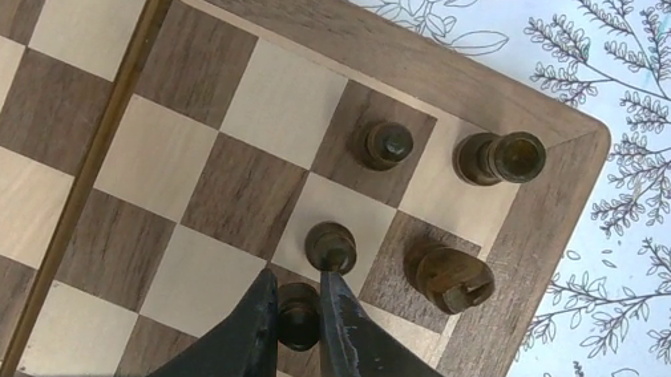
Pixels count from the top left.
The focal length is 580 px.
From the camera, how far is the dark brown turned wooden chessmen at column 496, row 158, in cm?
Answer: About 14.9 centimeters.
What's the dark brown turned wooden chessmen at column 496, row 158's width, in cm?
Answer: About 1.2 centimeters.
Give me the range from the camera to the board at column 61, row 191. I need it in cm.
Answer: About 17.3 centimeters.
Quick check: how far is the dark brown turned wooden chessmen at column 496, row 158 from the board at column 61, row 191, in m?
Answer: About 0.126 meters.
